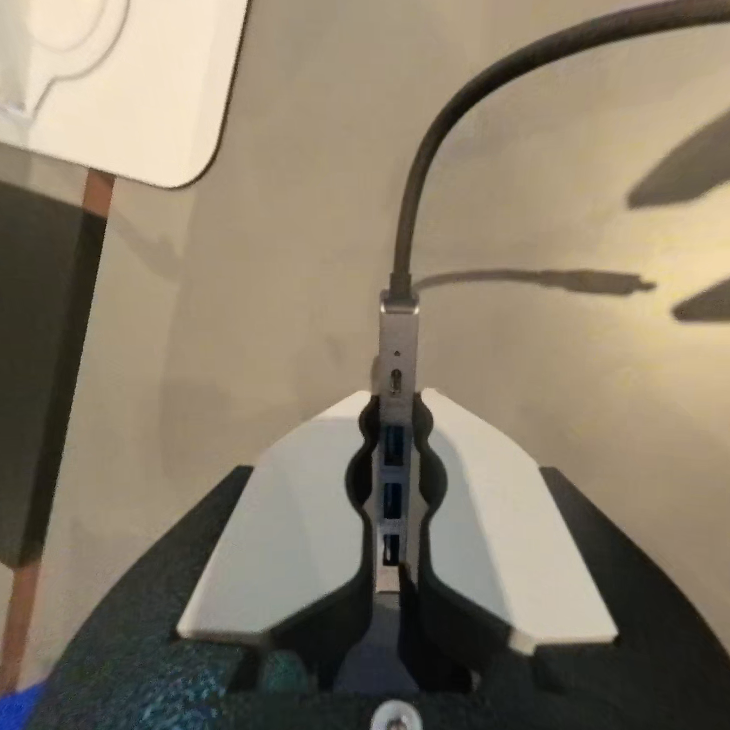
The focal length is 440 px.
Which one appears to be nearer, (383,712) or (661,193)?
(383,712)

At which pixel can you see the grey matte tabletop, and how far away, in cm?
(575, 413), 18.7 cm

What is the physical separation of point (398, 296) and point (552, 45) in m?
0.061

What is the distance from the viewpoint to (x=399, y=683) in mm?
208

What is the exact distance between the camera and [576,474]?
18.6cm

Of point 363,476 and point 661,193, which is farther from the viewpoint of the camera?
point 661,193

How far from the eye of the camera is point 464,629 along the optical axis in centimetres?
6.3

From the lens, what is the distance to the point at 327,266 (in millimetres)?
232

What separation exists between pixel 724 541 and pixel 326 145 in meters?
0.256

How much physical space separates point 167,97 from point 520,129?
0.187 m

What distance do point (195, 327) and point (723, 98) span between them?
0.859 feet

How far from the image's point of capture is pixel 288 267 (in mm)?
240

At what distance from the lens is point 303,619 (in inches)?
2.40

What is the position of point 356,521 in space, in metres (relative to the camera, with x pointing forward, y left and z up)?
(0.078, 0.001, -0.030)

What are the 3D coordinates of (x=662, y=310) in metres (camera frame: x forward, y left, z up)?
(0.178, -0.124, 0.021)

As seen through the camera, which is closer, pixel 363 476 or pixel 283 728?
pixel 283 728

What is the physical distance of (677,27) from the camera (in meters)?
0.089

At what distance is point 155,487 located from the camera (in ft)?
0.876
